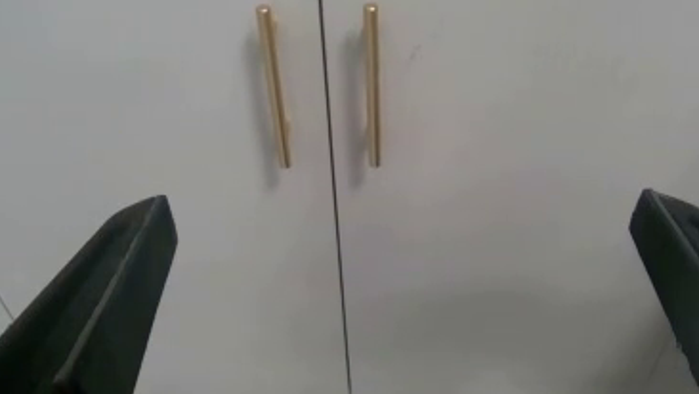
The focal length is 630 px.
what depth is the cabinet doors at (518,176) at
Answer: approx. 58.2 centimetres
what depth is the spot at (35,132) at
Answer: approx. 54.8 centimetres
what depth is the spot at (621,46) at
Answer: approx. 49.8 centimetres
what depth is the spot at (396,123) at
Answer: approx. 54.3 centimetres
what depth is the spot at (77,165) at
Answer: approx. 57.1 centimetres
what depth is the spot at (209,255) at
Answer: approx. 64.6 centimetres
